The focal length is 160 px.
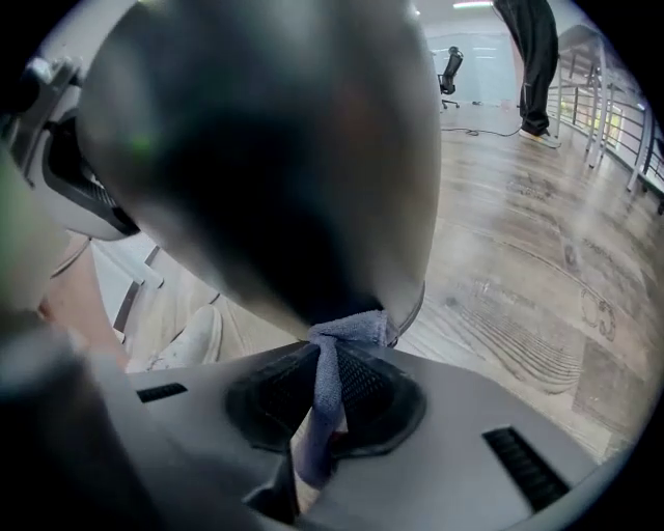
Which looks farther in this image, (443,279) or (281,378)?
(443,279)

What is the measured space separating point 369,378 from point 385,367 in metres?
0.011

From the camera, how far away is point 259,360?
0.069 meters

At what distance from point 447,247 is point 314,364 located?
24.6 cm

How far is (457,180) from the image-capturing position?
30.7 centimetres

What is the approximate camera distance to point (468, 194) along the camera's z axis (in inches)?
10.44

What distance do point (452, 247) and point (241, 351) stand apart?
380 millimetres

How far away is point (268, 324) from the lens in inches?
9.43

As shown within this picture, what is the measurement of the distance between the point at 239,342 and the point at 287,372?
231 mm

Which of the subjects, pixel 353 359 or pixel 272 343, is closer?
pixel 353 359

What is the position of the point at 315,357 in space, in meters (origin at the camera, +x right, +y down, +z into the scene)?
(-0.010, 0.064, 0.096)

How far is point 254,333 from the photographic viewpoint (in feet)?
0.771

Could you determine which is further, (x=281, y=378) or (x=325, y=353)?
(x=325, y=353)

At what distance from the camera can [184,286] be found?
0.453m

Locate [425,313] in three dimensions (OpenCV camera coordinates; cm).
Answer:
(11.6, 6.2, 16.8)

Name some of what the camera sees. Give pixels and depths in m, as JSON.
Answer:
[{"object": "blue-grey cloth", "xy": [328, 380], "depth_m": 0.094}]

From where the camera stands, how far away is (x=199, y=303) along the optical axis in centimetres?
34.8

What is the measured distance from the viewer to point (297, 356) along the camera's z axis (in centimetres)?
8.3
